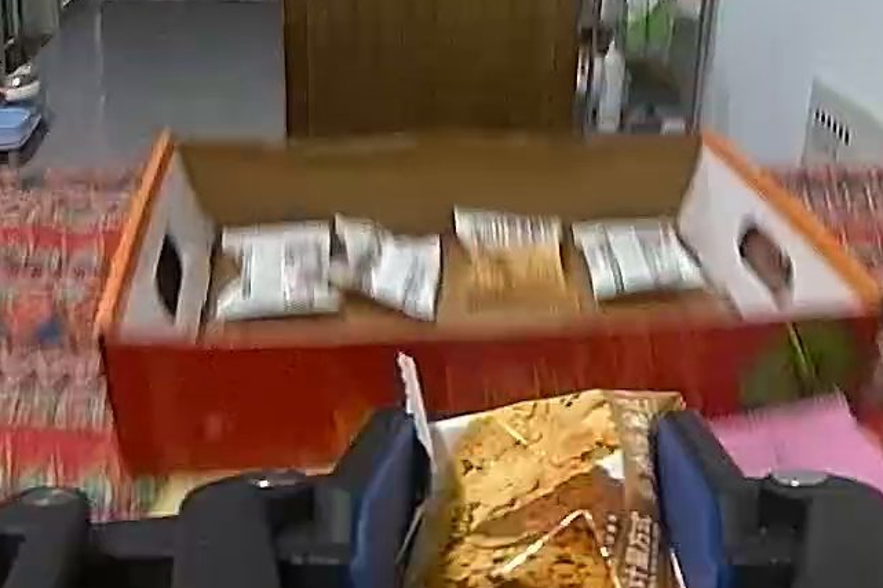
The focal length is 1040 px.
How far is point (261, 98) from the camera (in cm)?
322.9
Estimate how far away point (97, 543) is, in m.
0.09
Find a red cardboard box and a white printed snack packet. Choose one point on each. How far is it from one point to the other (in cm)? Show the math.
Red cardboard box: pixel (781, 324), depth: about 42.3 cm
White printed snack packet: pixel (628, 255), depth: about 59.6 cm
Offset in the image plane: about 5.3 cm
Depth offset = 59.6 - 42.3 = 17.3 cm
Distance = sqrt(offset in the image plane^2 + depth offset^2) = sqrt(5.3^2 + 17.3^2) = 18.1 cm
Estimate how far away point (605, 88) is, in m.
2.25
